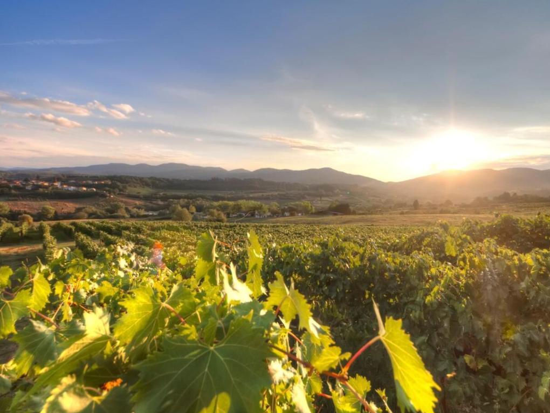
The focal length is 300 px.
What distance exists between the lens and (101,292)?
101 inches

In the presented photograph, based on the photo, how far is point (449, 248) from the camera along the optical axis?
19.9ft

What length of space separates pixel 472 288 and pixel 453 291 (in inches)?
10.0

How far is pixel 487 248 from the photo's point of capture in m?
5.09

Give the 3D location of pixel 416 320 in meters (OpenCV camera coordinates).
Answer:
(2.17, 1.75, 4.67)

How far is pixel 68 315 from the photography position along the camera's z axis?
2.11 meters

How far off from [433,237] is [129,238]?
1109 inches

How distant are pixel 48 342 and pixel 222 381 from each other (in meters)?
1.06

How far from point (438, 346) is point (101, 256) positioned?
5181 mm

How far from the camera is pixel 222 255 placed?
2323mm

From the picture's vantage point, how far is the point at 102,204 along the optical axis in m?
76.3

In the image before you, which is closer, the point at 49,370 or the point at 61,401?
the point at 61,401

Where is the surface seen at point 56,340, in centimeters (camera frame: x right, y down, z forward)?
(-100, 62, 138)

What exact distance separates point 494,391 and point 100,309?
5.29 metres

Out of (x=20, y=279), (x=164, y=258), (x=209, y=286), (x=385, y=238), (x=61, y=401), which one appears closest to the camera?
(x=61, y=401)

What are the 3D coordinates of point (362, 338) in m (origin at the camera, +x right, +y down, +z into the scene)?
(1.59, 2.41, 5.55)

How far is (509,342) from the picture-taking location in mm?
4165

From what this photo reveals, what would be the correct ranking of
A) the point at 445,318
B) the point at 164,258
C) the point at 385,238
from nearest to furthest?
the point at 445,318
the point at 164,258
the point at 385,238

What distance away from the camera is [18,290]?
6.67ft

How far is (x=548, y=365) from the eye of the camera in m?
3.82

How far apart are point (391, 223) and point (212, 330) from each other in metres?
49.5

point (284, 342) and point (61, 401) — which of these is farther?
point (284, 342)

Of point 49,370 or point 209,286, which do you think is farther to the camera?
point 209,286
